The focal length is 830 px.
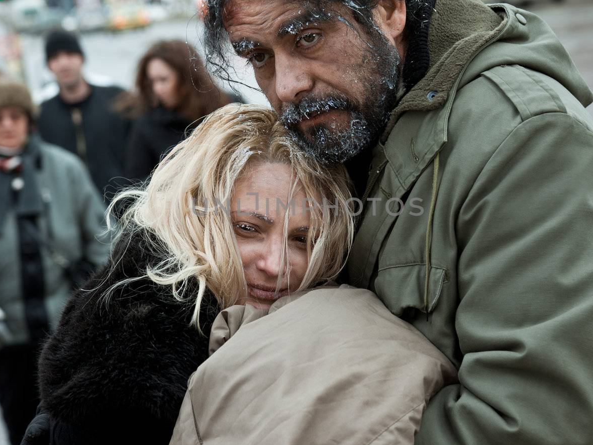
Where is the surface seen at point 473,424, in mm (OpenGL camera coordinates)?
(307, -350, -1438)

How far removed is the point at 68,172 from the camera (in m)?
4.51

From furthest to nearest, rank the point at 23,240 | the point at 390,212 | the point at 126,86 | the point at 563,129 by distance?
the point at 126,86, the point at 23,240, the point at 390,212, the point at 563,129

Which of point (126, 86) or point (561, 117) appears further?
point (126, 86)

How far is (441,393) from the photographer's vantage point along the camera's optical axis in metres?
1.53

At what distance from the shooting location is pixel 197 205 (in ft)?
6.81

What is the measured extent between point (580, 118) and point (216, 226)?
902mm

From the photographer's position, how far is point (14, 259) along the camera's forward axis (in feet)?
13.8

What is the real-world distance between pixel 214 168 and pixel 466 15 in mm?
723

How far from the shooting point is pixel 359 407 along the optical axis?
144cm

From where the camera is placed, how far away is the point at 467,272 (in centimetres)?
153

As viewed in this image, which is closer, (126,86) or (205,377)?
(205,377)

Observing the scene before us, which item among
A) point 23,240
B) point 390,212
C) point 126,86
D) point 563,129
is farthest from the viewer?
point 126,86

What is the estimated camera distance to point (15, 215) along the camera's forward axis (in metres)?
4.26

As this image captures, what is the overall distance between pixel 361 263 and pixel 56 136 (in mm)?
4514

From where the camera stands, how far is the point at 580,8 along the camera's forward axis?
2060cm

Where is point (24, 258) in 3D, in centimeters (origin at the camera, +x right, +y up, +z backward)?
(-138, -18, -422)

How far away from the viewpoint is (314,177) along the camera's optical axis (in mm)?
2058

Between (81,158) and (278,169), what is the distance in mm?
4056

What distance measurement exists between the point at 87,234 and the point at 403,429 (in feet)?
10.8

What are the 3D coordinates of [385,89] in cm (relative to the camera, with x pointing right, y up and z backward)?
(20, 30, -184)

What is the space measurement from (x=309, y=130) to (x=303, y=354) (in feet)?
1.93
